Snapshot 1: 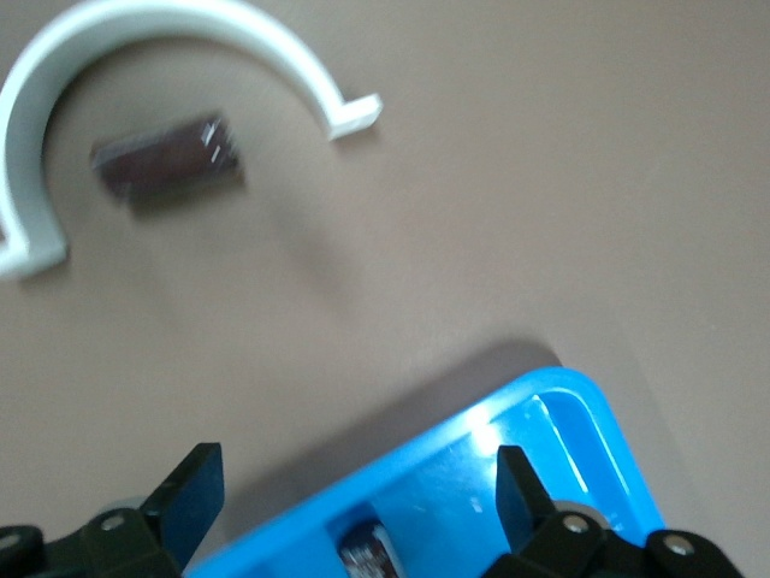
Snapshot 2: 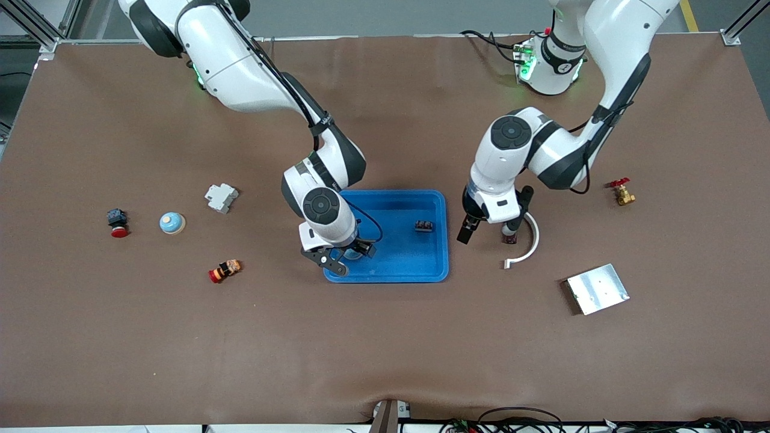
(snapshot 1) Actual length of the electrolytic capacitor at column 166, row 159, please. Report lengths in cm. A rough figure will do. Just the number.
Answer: 6
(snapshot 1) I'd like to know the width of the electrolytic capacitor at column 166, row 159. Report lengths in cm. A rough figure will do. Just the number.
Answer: 3
